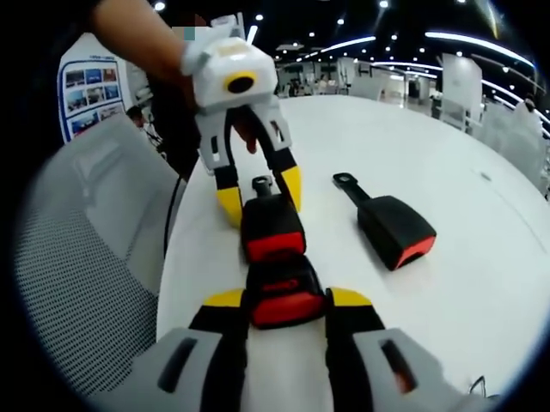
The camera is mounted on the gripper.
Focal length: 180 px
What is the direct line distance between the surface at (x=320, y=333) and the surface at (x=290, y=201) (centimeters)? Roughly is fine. 13 centimeters
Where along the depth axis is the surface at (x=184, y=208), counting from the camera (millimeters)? 233 millimeters
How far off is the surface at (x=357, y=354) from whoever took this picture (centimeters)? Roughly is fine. 4 centimeters
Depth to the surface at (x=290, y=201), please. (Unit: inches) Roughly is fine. 8 inches
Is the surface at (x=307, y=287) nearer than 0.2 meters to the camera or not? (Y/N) Y
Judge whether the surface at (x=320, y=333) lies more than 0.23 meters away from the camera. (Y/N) N
